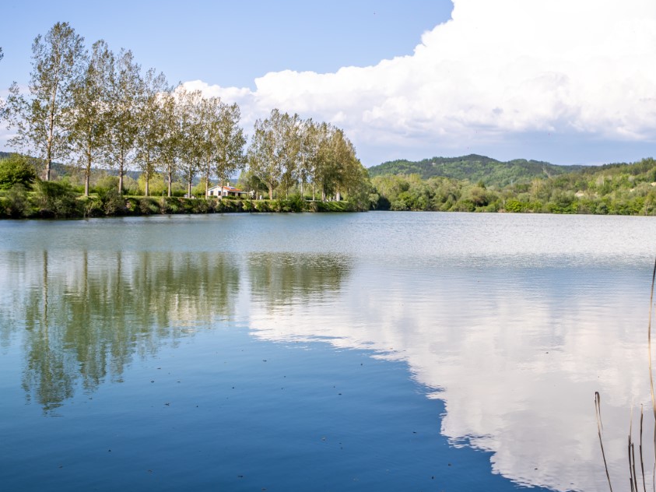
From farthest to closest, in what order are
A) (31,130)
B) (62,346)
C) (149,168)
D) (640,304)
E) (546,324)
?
(149,168)
(31,130)
(640,304)
(546,324)
(62,346)

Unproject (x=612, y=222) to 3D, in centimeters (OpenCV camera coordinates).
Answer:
(2951, -244, 7301)

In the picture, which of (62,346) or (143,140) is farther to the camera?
(143,140)

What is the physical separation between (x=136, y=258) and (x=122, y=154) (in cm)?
3828

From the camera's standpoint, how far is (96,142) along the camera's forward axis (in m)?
57.5

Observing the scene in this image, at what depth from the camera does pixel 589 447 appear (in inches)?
259

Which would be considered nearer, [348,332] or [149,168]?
[348,332]

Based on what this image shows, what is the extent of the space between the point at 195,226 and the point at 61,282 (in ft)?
95.7

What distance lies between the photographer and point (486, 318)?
43.2ft

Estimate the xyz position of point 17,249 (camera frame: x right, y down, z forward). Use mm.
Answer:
(-10363, 40, 26017)

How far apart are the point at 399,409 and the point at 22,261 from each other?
17.3 m

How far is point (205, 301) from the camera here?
1505 cm

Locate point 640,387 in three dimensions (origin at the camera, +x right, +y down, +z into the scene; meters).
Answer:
(3.67, 1.66, 8.39)

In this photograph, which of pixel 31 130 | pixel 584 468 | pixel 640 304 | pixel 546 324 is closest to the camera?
pixel 584 468

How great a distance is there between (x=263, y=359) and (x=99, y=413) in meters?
2.73

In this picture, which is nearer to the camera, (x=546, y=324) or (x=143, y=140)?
(x=546, y=324)

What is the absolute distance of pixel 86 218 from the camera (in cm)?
5102

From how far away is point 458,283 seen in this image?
18740 millimetres

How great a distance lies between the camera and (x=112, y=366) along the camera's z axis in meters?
9.58

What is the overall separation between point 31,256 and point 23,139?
3353 cm

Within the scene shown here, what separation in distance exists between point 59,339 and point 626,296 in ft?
38.6

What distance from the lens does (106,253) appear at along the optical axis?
2578 cm

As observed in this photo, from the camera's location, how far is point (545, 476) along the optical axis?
234 inches
